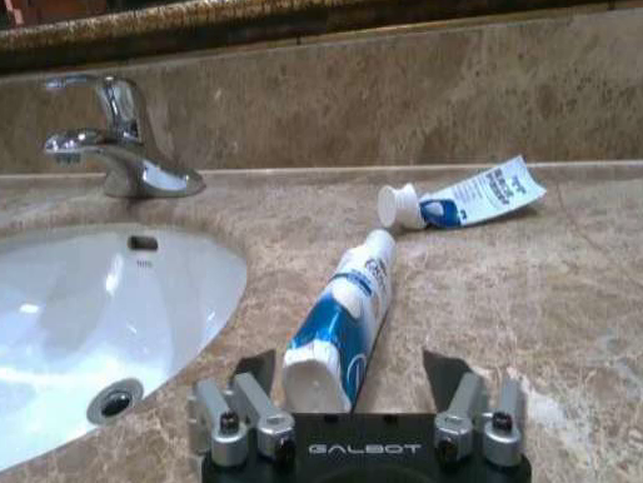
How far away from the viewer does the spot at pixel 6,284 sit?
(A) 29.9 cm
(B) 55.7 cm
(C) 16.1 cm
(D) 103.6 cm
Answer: B
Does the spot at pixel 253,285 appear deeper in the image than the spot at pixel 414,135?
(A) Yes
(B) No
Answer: B
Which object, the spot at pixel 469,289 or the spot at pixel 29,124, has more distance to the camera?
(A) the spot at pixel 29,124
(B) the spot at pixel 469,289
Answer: A
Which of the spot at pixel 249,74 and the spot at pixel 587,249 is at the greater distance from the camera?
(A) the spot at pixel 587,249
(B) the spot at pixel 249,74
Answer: B
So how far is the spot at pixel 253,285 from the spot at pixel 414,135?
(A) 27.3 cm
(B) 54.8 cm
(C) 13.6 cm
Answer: A
